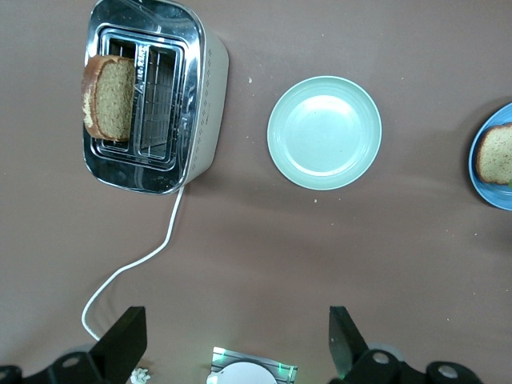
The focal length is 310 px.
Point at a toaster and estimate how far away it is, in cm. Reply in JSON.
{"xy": [180, 59], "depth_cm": 38.0}
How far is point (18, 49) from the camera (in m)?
0.57
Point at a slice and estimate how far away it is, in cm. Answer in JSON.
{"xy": [109, 75], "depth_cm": 36.9}
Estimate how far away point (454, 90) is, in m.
0.53
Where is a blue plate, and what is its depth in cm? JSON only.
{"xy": [498, 195], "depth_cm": 55.7}
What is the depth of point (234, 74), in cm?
55.2
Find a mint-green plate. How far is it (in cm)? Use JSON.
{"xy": [324, 134], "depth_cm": 56.1}
